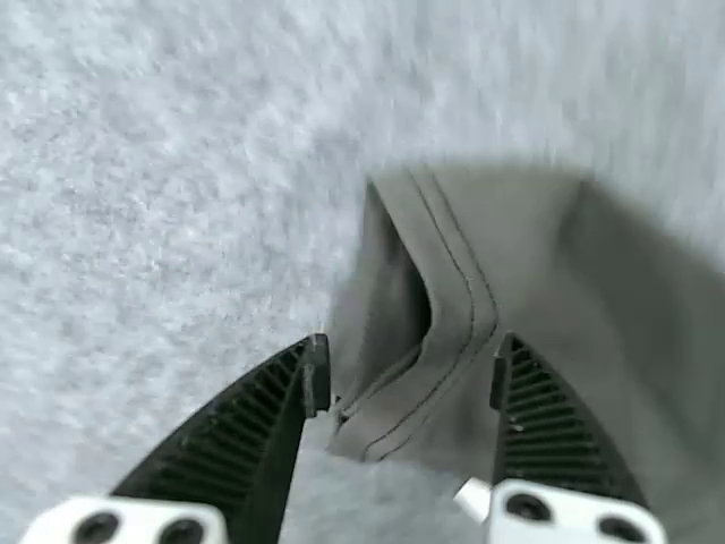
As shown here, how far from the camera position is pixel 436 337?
174 millimetres

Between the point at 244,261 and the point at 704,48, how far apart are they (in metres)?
0.16

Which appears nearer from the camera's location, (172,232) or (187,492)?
(187,492)

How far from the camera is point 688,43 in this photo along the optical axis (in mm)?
164

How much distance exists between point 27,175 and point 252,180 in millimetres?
68

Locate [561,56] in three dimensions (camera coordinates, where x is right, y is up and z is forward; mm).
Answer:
(66, 65, 163)

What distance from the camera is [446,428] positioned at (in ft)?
0.60

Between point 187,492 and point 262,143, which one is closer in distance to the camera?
point 187,492

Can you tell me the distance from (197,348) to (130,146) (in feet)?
0.23

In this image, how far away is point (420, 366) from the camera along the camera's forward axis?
6.97 inches

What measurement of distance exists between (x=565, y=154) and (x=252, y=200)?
0.10 metres

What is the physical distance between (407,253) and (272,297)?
0.05 m

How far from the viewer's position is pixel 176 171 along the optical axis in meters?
0.16

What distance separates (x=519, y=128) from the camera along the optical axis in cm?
16.8

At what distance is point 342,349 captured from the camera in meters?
0.17

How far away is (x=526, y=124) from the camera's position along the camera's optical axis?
0.550 feet

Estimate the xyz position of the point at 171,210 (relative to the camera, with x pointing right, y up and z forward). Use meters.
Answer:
(-0.057, 0.017, 0.164)

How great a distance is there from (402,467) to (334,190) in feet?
0.34

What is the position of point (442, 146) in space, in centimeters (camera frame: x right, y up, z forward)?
(3.0, 3.8, 16.7)

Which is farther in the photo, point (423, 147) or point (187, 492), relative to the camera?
point (423, 147)

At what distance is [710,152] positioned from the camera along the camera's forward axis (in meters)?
0.17
